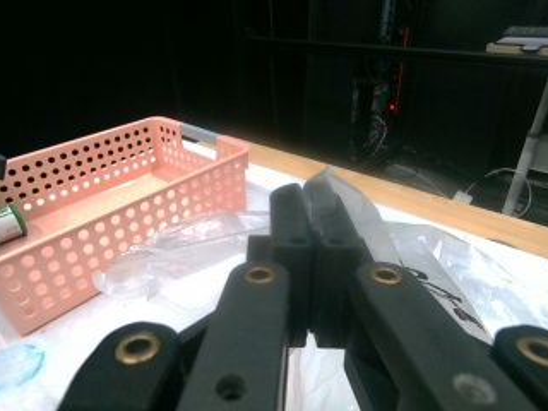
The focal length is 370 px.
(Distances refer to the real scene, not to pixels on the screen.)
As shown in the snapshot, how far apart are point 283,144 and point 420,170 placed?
85.5 centimetres

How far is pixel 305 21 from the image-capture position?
136.9cm

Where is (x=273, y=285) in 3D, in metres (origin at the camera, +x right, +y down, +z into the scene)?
(0.000, 0.015, 0.069)

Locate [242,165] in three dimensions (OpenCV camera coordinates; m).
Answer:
(-0.037, -0.046, 0.428)

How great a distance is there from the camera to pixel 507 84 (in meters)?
1.50

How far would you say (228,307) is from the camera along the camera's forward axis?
0.06 m

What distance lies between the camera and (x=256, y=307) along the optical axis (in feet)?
0.21

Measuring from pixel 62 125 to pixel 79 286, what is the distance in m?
0.98

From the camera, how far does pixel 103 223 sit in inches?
12.72

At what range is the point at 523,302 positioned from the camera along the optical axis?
0.29 meters

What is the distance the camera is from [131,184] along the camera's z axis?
544 mm

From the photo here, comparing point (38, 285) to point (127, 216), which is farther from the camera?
point (127, 216)

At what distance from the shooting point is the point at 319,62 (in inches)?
57.49

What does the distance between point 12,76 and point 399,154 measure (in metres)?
1.80

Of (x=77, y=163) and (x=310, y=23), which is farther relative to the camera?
(x=310, y=23)

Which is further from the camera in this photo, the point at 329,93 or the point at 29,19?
the point at 329,93

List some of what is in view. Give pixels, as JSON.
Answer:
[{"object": "green band", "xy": [19, 220]}]

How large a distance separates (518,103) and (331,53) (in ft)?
2.79
